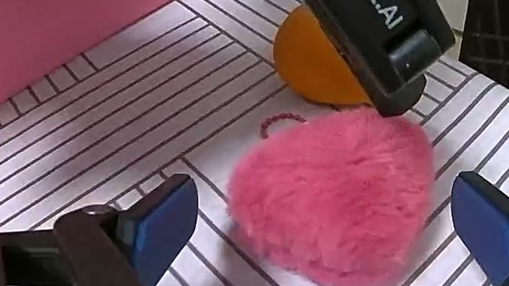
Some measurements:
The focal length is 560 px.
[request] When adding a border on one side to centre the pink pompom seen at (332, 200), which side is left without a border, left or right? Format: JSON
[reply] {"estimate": "left"}
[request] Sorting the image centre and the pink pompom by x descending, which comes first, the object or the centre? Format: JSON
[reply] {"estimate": "the object"}
